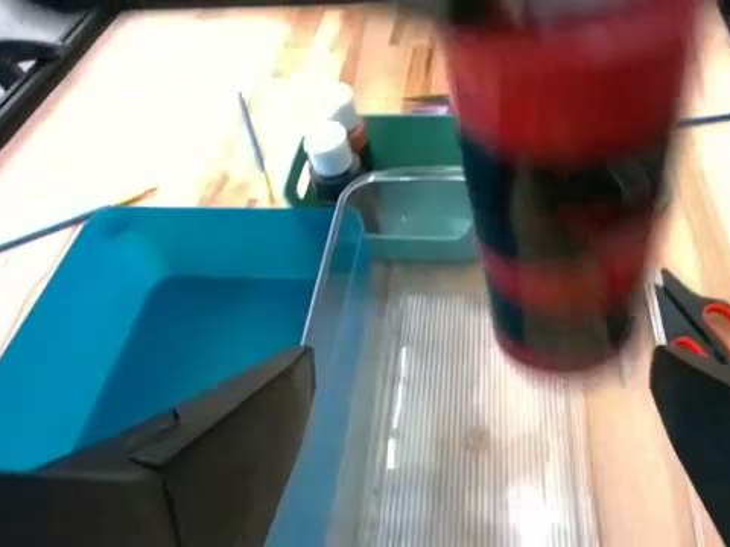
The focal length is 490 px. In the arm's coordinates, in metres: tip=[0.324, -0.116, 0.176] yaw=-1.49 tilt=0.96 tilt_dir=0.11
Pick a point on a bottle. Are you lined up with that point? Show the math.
Bottle: at (574, 198)
Where the gripper would land if lowered straight down: (486, 363)
Gap right in the picture ≈ 0.011 m
Gap up in the picture ≈ 0.003 m
Picture right, in the arm's axes = (cos(yaw), sin(yaw)) = (cos(-1.49), sin(-1.49)) = (0.081, -0.997)
Picture up, in the arm's axes = (-sin(yaw), cos(yaw)) = (0.997, 0.081)
Move = gap right × picture right + gap up × picture up = 0.011 × (0.081, -0.997) + 0.003 × (0.997, 0.081) = (0.004, -0.011) m
New position = tip + move = (0.324, -0.116) + (0.004, -0.011) = (0.328, -0.127) m
Length of the move = √(0.004² + (-0.011)²) = 0.012 m
Lined up (within 0.02 m)? 0.012 < 0.02, so yes
